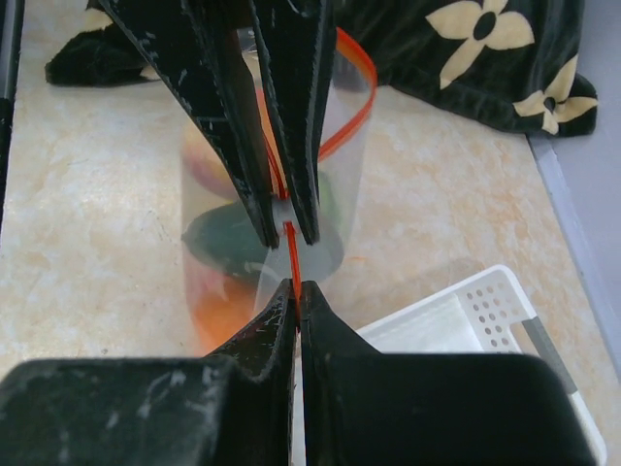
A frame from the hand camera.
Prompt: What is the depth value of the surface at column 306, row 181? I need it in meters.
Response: 0.116

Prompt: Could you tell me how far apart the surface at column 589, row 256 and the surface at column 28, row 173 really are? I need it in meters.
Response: 0.729

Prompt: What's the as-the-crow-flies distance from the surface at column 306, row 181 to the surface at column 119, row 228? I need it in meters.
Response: 0.319

